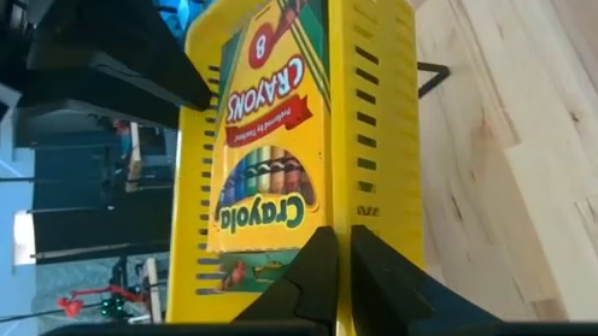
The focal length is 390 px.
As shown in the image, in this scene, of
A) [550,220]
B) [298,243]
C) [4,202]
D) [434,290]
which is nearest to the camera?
[434,290]

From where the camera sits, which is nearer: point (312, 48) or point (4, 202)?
point (312, 48)

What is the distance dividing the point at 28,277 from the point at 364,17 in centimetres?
373.8

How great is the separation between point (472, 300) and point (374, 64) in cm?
40.7

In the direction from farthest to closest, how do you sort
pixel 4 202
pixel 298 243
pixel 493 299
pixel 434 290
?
1. pixel 4 202
2. pixel 493 299
3. pixel 298 243
4. pixel 434 290

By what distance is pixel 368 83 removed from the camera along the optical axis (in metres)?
0.124

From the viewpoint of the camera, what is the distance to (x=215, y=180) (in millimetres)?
183

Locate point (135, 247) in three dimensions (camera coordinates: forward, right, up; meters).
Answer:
(3.272, -1.364, -0.666)

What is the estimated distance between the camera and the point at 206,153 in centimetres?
19.2

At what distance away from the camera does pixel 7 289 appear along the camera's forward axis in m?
2.997

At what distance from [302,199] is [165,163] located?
3232 mm

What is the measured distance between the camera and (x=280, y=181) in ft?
0.472

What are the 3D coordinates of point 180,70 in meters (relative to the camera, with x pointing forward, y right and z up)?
(0.182, -0.055, 0.045)

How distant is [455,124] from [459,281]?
187 millimetres

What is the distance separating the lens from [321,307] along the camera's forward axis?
0.204ft

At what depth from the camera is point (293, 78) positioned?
0.147 metres

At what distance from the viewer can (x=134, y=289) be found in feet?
9.189

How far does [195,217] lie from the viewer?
18.4cm

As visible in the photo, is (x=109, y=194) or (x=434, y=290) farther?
(x=109, y=194)

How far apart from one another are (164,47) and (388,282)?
0.150 metres

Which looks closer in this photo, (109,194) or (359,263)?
(359,263)

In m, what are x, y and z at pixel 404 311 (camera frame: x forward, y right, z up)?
(0.061, 0.017, -0.023)

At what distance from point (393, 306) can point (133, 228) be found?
356.7 centimetres
